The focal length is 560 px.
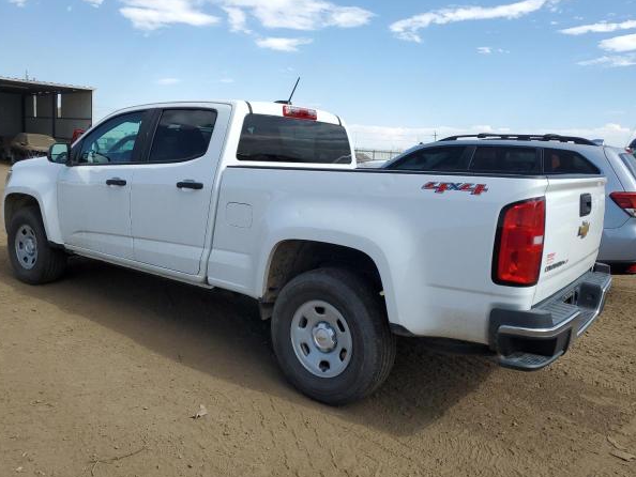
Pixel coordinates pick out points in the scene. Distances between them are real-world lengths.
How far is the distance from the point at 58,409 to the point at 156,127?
2449 millimetres

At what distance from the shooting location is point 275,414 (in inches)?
134

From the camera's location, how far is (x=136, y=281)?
6156 mm

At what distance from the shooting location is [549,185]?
2.90 metres

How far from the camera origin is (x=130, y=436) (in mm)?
3073

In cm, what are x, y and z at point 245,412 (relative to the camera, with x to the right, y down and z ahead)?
(-44, 106, 342)

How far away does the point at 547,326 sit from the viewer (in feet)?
9.25

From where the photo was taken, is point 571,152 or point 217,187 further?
point 571,152

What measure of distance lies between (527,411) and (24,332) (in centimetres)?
382

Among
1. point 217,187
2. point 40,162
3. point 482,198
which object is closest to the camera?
point 482,198

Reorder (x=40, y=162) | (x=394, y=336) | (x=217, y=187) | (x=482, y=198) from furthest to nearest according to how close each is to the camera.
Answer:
(x=40, y=162)
(x=217, y=187)
(x=394, y=336)
(x=482, y=198)

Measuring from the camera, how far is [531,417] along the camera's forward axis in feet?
11.5

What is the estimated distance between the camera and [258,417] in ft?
11.0

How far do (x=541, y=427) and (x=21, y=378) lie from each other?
10.9 ft

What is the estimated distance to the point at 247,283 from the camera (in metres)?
3.91

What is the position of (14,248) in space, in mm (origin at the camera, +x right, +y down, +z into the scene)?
(-3255, 109, 5977)

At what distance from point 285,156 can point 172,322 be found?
5.77 ft

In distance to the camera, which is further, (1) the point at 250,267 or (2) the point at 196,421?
(1) the point at 250,267

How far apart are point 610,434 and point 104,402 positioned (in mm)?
3032

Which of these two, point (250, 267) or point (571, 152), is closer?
point (250, 267)

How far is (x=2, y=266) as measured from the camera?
257 inches

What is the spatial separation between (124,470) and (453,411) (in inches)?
77.6

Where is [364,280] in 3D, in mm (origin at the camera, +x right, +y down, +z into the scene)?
(286, 260, 3446)
